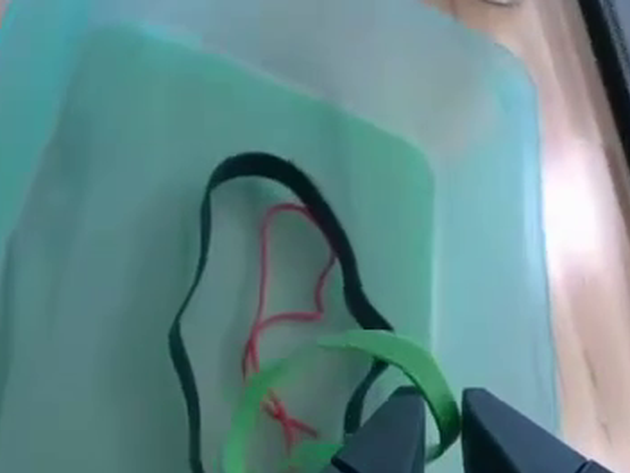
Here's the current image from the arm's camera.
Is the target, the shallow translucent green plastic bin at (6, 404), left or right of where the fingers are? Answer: For the shallow translucent green plastic bin at (6, 404), it's left.
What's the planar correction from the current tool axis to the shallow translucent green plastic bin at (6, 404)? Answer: The alignment correction needed for the shallow translucent green plastic bin at (6, 404) in the tool frame is 0.128 m left and 0.029 m down.
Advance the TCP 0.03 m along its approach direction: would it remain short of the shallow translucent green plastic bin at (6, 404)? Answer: Yes
